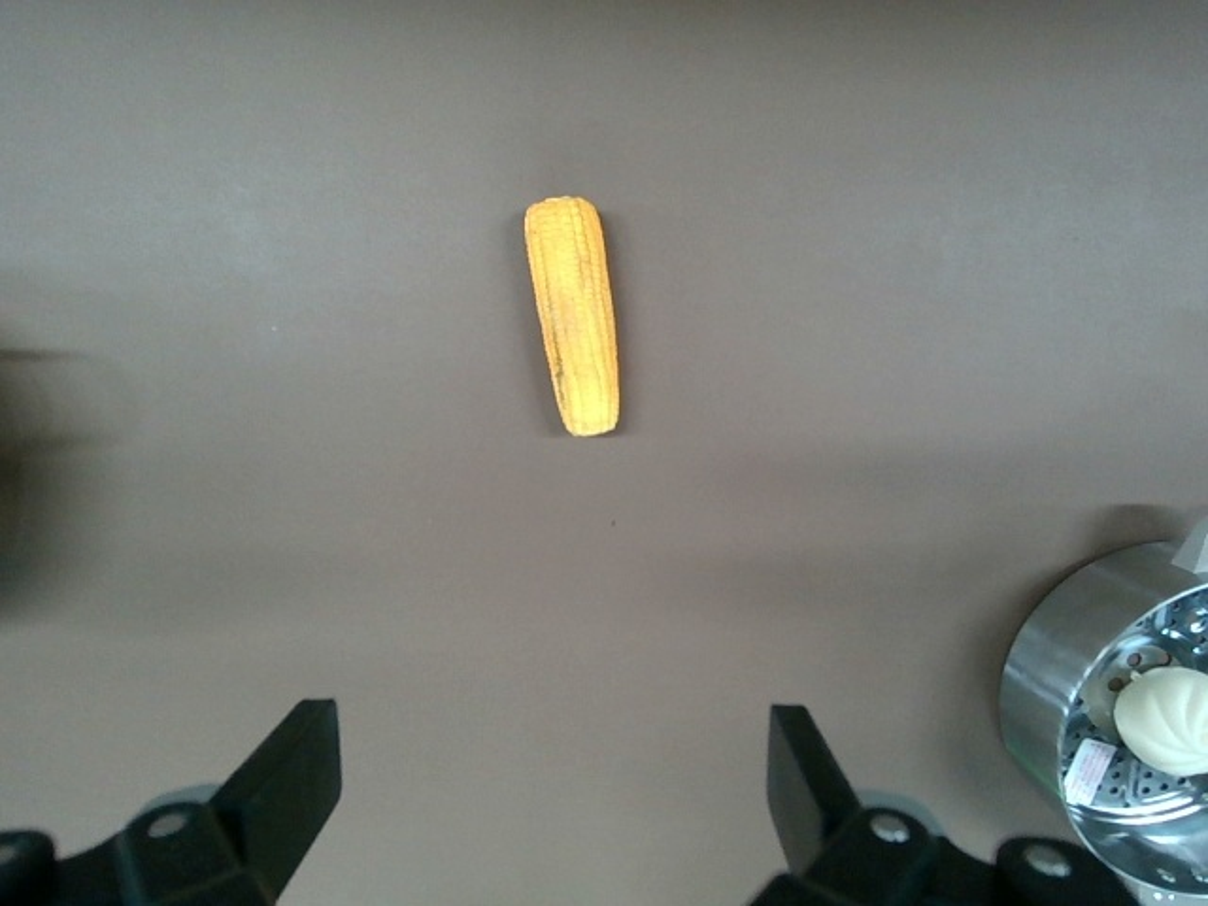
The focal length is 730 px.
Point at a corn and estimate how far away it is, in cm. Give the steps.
Position in the image: (563, 236)
Edge pixels: (558, 199), (596, 432)
Apparent span = √((596 − 558)² + (432 − 199)²) = 236 px
Real span ≈ 15.1 cm
Depth = focal length × real span ÷ apparent span = 730 × 15.1 ÷ 236 = 46.7 cm
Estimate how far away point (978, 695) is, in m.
0.571
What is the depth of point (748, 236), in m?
0.501
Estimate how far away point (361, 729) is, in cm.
57.1
